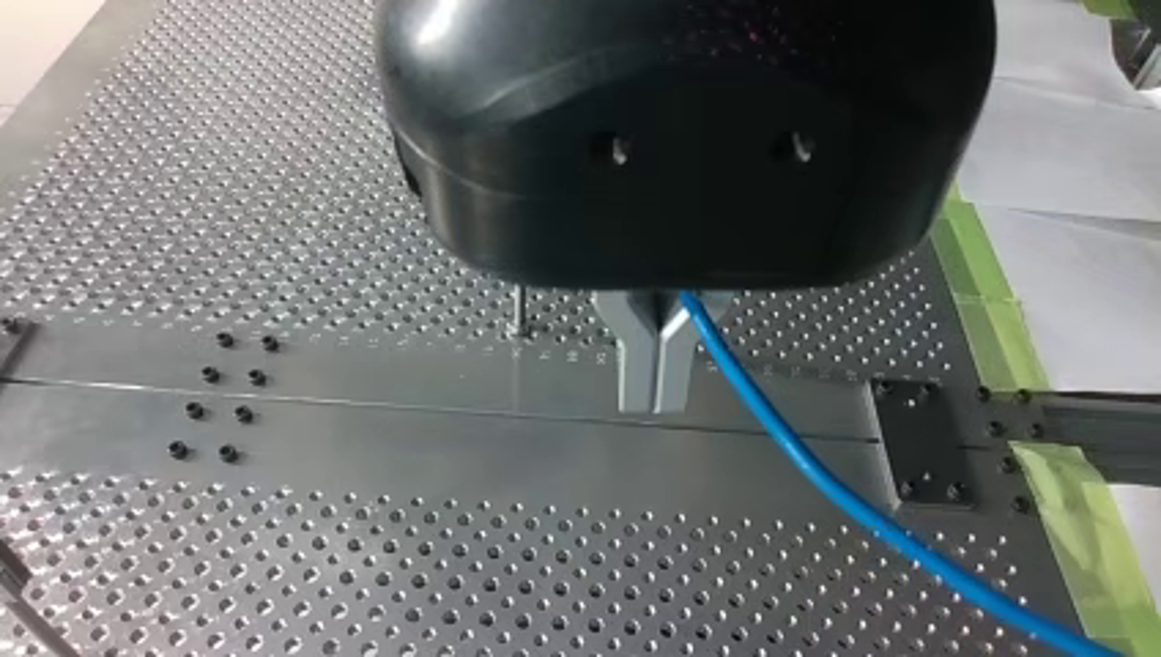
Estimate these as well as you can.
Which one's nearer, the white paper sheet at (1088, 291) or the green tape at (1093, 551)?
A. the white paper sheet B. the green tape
B
